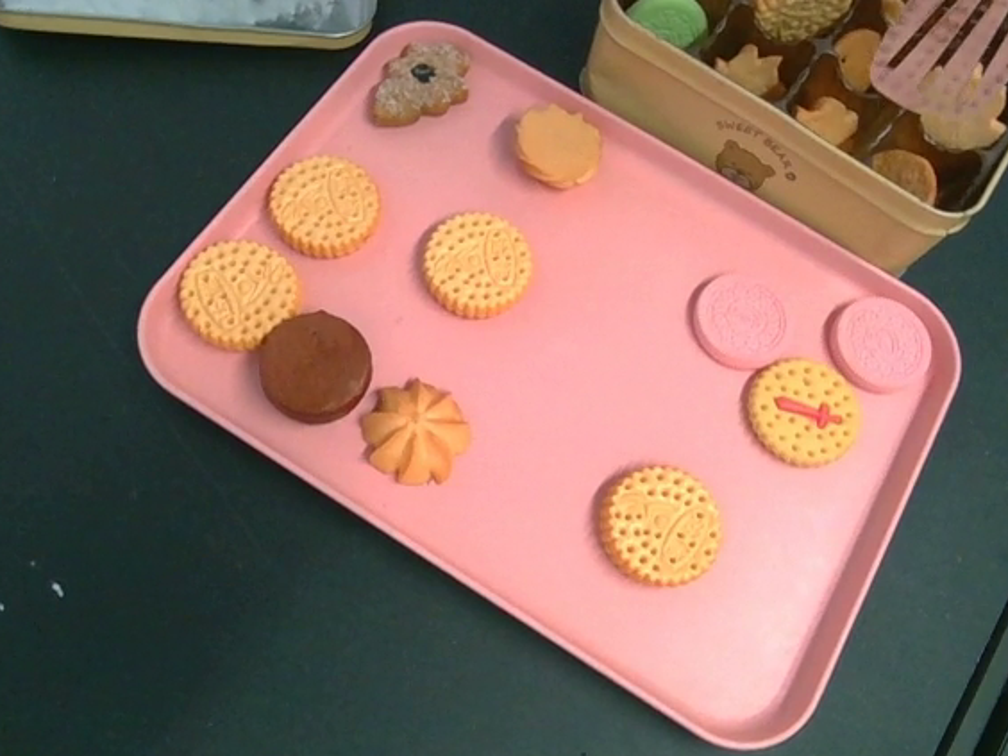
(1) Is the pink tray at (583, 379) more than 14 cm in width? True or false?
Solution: True.
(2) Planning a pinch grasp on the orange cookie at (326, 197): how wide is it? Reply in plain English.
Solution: The physical width of the orange cookie at (326, 197) comes out to 4.6 cm.
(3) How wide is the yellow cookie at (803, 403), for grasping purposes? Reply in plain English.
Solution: A grasp on the yellow cookie at (803, 403) requires a jaw opening of about 5.0 cm.
